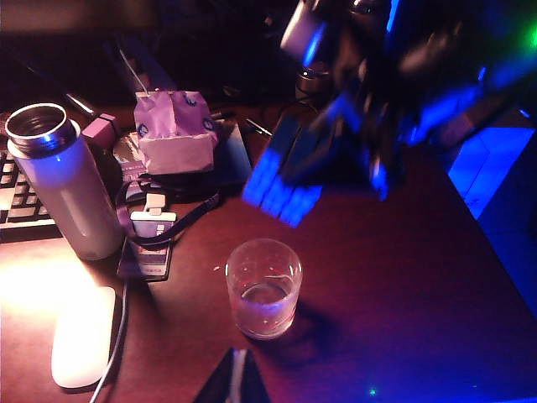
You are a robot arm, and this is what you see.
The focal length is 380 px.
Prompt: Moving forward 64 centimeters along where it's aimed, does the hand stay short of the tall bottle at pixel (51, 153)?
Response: no

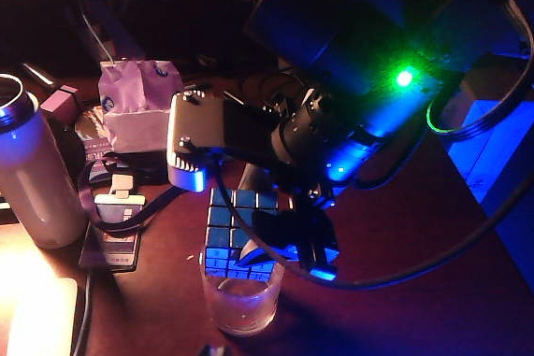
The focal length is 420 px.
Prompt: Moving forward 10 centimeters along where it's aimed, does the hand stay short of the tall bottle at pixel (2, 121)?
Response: yes

